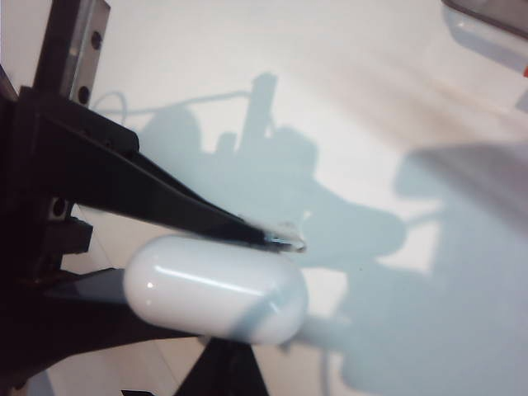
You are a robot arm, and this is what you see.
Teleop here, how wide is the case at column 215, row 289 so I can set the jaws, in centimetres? 2.1 cm
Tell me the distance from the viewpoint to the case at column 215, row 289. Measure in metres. 0.083 m
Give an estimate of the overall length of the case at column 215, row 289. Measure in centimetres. 4.3 cm
